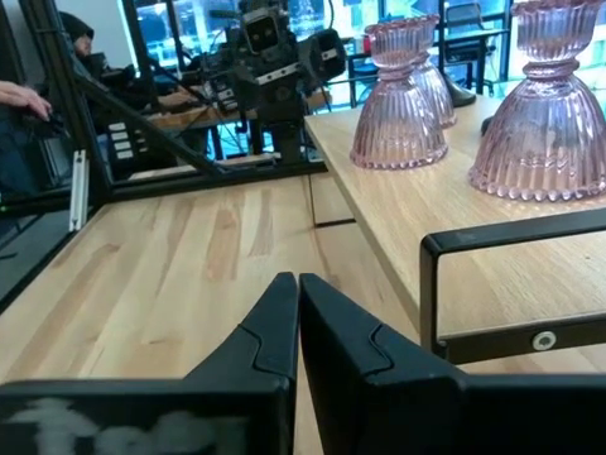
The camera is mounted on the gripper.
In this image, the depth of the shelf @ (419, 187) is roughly 9.9 in.
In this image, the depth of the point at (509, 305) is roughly 5.7 in.
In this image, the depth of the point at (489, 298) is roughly 5.9 in.
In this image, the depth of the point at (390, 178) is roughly 10.7 in.
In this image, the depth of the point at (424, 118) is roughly 11.4 in.
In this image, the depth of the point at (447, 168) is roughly 10.9 in.
